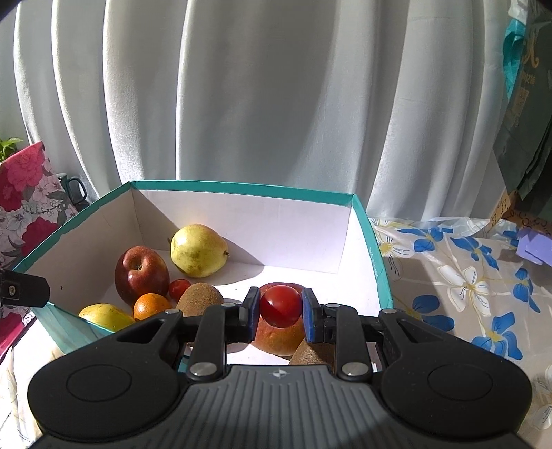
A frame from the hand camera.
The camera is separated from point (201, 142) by 380 mm.
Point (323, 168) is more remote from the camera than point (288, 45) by 114 mm.
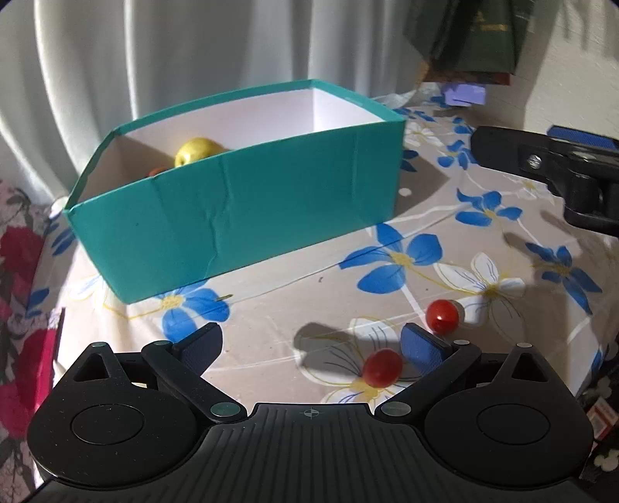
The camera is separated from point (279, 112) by 366 mm.
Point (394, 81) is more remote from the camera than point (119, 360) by 512 mm.
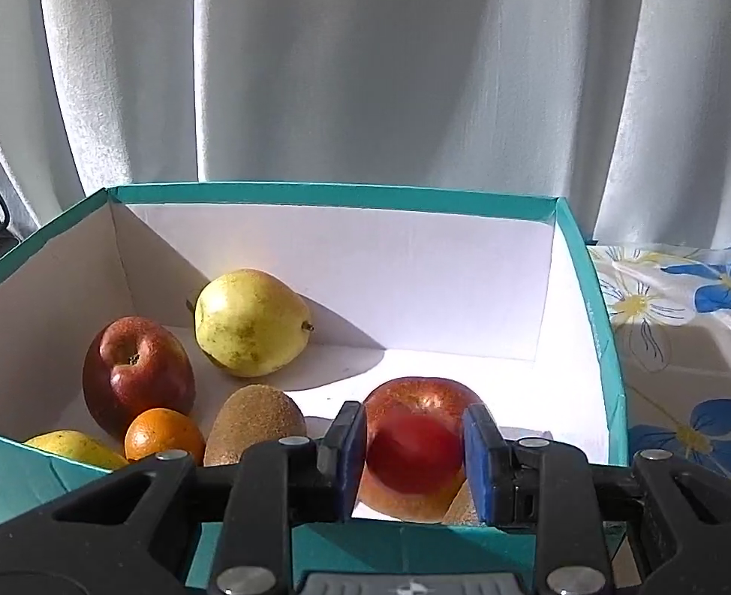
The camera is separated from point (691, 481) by 74 mm.
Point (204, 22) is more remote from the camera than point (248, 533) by 297 mm.
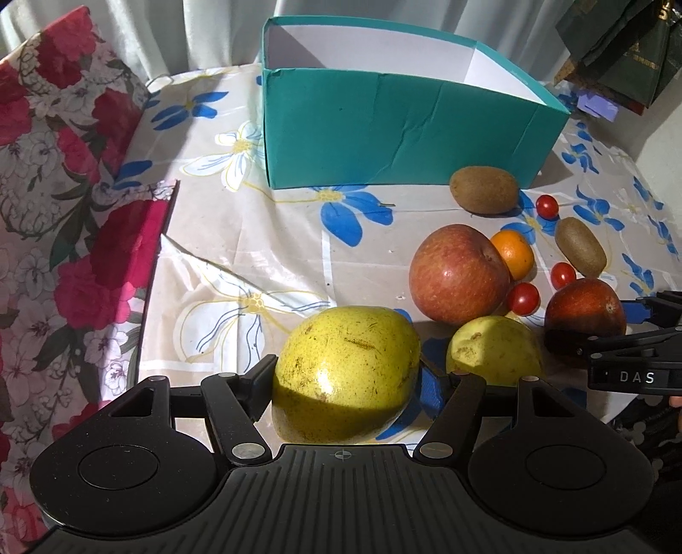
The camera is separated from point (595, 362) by 127 mm.
